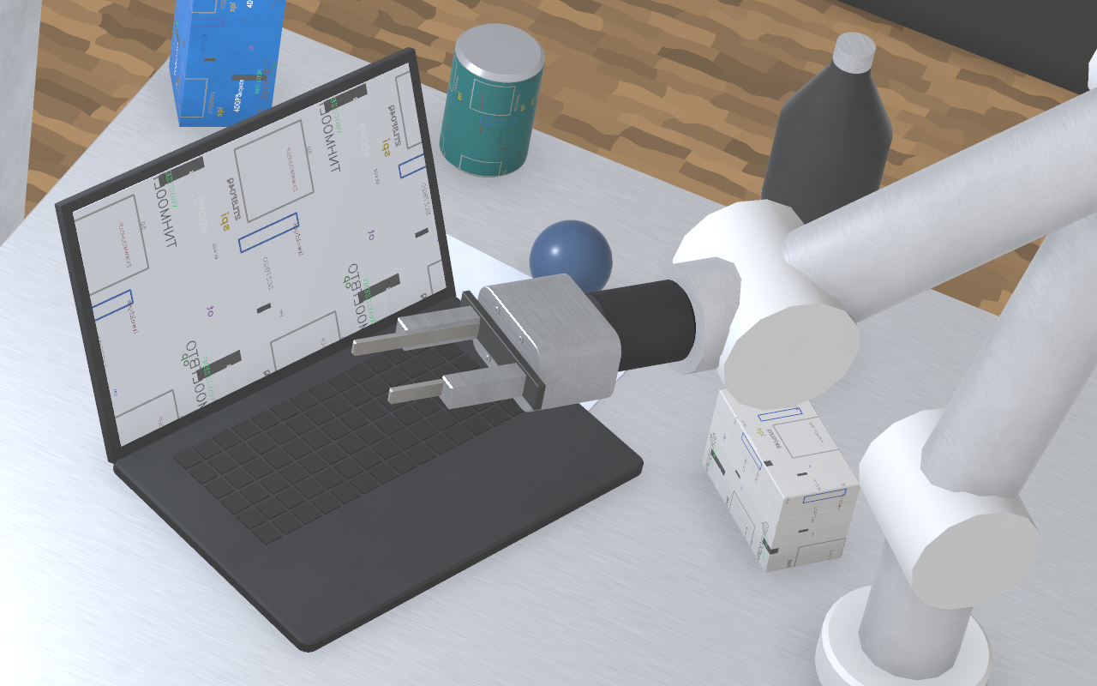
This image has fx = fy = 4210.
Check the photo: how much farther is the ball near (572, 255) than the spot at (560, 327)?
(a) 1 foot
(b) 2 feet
b
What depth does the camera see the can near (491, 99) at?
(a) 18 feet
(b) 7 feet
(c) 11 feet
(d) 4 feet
c
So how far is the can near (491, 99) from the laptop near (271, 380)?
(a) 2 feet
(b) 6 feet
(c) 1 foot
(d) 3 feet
c
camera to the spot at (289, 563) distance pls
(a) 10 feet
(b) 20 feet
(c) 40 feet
a
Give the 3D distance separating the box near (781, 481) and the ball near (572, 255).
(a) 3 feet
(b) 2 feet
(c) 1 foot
c
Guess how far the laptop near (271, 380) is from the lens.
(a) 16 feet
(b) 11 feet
b
